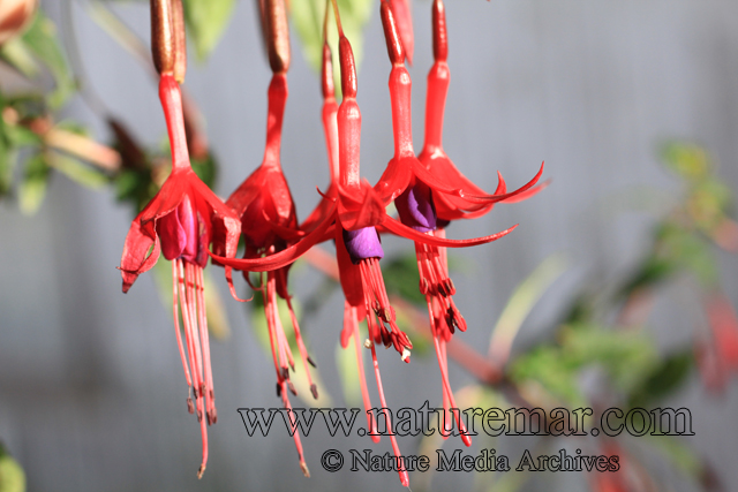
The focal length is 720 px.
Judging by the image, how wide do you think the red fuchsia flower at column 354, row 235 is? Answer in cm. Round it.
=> 4cm.
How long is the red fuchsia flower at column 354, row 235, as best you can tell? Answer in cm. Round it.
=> 6cm.
